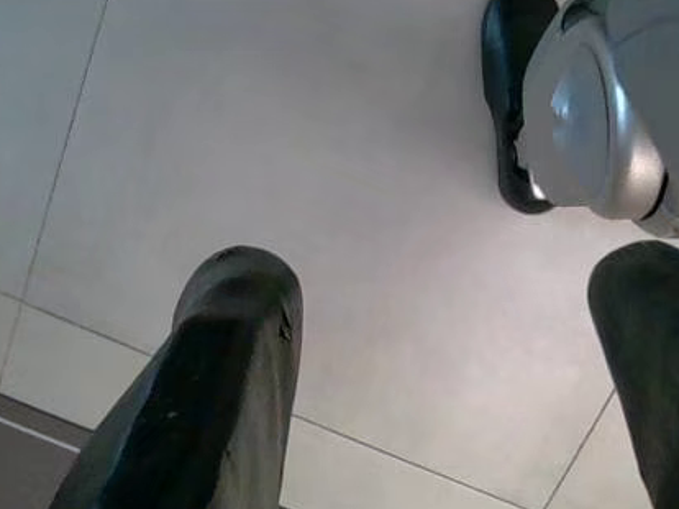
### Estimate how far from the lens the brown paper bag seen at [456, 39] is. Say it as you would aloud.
Not in view

### Please report the distance between the lens and point [509, 486]. Say it as you would aloud.
Sixty-nine centimetres

### Where in the image can you see the tiled floor?
[282, 91]

